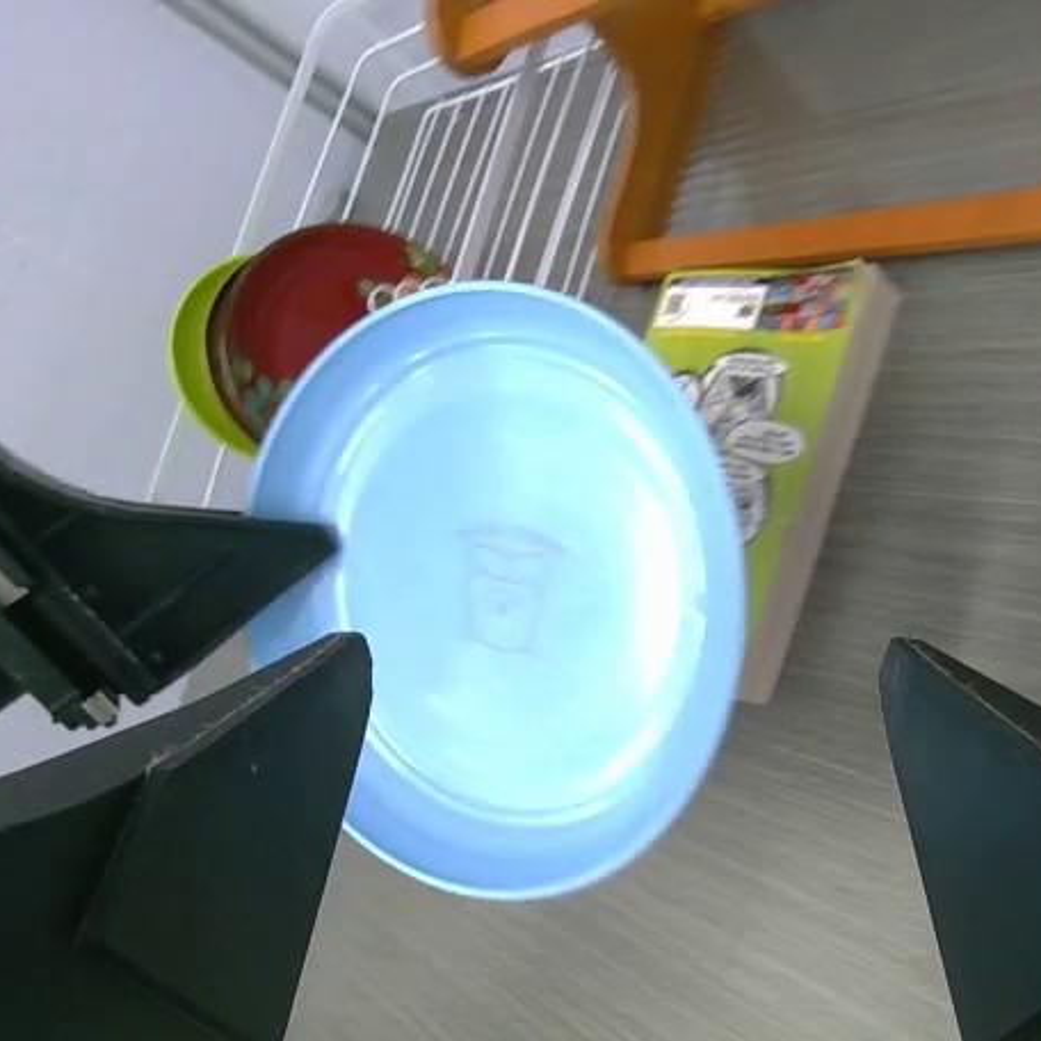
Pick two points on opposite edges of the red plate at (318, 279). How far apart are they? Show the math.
Physical size ~ 14.2 cm
Edges: (215, 383), (390, 234)
Size in pixels = sqrt((390 - 215)**2 + (383 - 234)**2) = 230 px
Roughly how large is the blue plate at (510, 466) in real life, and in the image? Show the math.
Physical size ~ 19.2 cm
Edges: (496, 284), (496, 896)
Size in pixels = 896 - 284 = 612 px
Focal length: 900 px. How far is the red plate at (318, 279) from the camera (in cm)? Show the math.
Depth = focal length * physical size / size in pixels = 900 * 14.2 / 230 = 55.6 cm
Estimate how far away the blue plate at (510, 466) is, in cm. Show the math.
Depth = focal length * physical size / size in pixels = 900 * 19.2 / 612 = 28.2 cm
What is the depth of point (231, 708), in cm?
10.6
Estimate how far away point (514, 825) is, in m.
0.296
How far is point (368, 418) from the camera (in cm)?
32.1
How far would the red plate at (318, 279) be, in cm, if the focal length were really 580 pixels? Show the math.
Depth = focal length * physical size / size in pixels = 580 * 14.2 / 230 = 35.8 cm
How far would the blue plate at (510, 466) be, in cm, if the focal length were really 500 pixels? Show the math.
Depth = focal length * physical size / size in pixels = 500 * 19.2 / 612 = 15.7 cm
